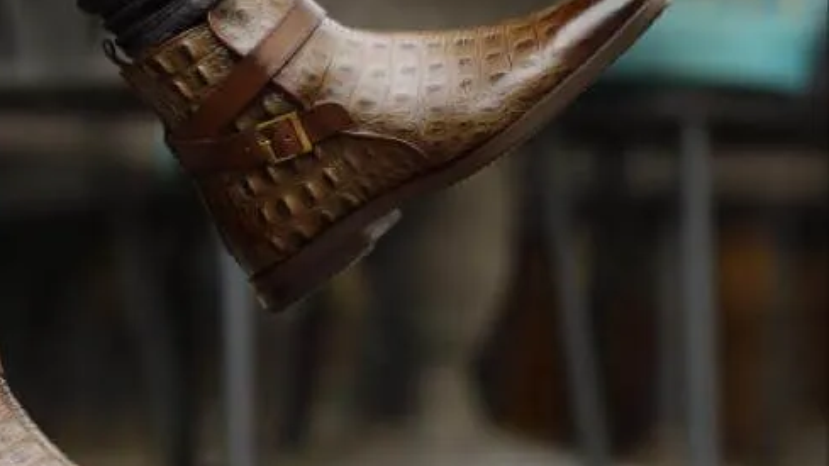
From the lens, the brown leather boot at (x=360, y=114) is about 2.71 m away.
